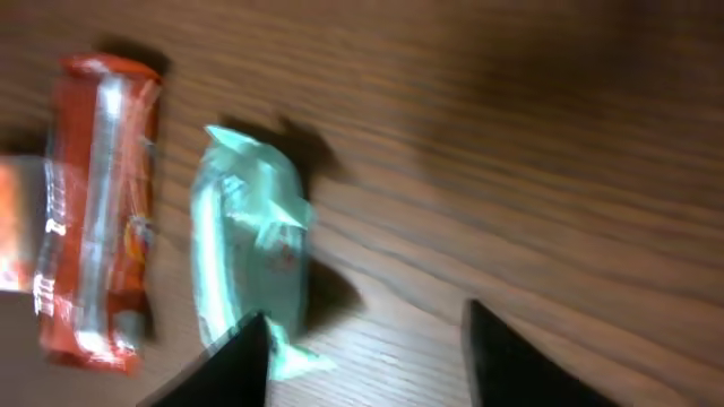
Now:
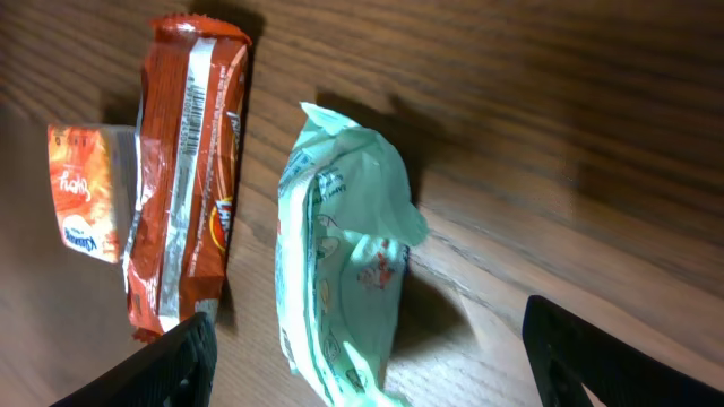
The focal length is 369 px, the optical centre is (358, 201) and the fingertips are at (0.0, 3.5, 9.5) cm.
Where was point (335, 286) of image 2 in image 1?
[244, 271]
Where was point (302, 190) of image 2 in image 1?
[209, 190]
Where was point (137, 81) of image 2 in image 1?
[45, 113]
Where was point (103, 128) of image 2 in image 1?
[6, 158]
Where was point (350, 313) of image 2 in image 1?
[259, 294]
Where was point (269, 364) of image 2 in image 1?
[193, 363]
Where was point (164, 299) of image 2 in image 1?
[81, 313]
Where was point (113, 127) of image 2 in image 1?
[18, 156]
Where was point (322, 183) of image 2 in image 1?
[226, 183]
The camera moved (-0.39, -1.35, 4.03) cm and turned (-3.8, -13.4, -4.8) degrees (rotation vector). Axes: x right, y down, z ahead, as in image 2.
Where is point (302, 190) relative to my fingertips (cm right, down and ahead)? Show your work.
Match in image 1: (209, 190)
Lens distortion: small
With the camera's turn undone = (209, 190) rotated by (3.8, 13.4, 4.8) degrees = (304, 159)
Parallax in y = 159 - 190 = -31 px
Pixels from centre = 159 - 201 = -42 px
Depth = (focal length · move down - pixels from centre · move ahead) / parallax = (369 · (-1.35) - (-42) · 4.03) / (-31) = (-498.15 - (-169.26)) / (-31) = -328.89 / (-31) = 10.6 cm
Right of the camera = (x - centre x) · depth / focal length = (302 - 358) · 10.6 / 369 = -1.6 cm
Down from the camera = (y - centre y) · depth / focal length = (190 - 201) · 10.6 / 369 = -0.3 cm
From the fingertips = (right, down, depth) - fingertips = (-1.6, -0.3, 10.6) - (0.0, 3.5, 9.5) = (-1.6, -3.8, 1.1) cm
If I closed now, would that point be between the fingertips? no
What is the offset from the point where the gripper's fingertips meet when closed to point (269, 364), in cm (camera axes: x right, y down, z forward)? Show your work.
Match in image 1: (193, 363)
Lens distortion: small
With the camera's turn undone = (193, 363) rotated by (3.8, 13.4, 4.8) degrees = (280, 315)
Parallax in y = 315 - 364 = -49 px
Pixels from centre = 315 - 201 = 114 px
Depth = (focal length · move down - pixels from centre · move ahead) / parallax = (369 · (-1.35) - 114 · 4.03) / (-49) = (-498.15 - 459.42) / (-49) = -957.57 / (-49) = 19.5 cm
Right of the camera = (x - centre x) · depth / focal length = (269 - 358) · 19.5 / 369 = -4.7 cm
Down from the camera = (y - centre y) · depth / focal length = (364 - 201) · 19.5 / 369 = 8.6 cm
From the fingertips = (right, down, depth) - fingertips = (-4.7, 8.6, 19.5) - (0.0, 3.5, 9.5) = (-4.7, 5.1, 10.0) cm
If I closed now, would that point be between the fingertips? no
